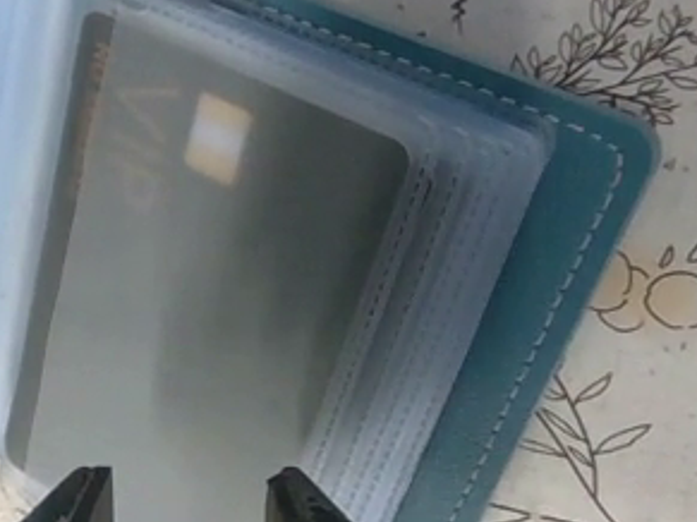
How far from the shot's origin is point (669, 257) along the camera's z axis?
0.143 m

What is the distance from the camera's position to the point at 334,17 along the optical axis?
15.0 centimetres

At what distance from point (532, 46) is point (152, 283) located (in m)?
0.064

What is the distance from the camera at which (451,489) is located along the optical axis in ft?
0.526

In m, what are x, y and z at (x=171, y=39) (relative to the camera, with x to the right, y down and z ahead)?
(-0.026, -0.031, 0.149)

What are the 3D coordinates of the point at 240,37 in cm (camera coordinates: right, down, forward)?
(-1.6, -3.1, 14.8)

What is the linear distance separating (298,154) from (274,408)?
0.039 m

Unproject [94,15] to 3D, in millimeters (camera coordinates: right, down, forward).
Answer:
(-38, -36, 153)

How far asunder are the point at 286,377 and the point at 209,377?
0.013m

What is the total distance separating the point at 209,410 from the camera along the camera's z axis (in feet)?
0.526

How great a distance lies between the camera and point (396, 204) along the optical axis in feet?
0.461

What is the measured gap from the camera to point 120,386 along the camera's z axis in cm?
16.6

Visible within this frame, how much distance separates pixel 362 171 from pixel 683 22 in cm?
4.2

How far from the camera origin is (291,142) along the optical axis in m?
0.143

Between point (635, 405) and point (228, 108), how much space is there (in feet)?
0.230

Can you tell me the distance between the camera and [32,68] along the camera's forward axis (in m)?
0.157

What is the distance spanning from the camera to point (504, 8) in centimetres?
14.2
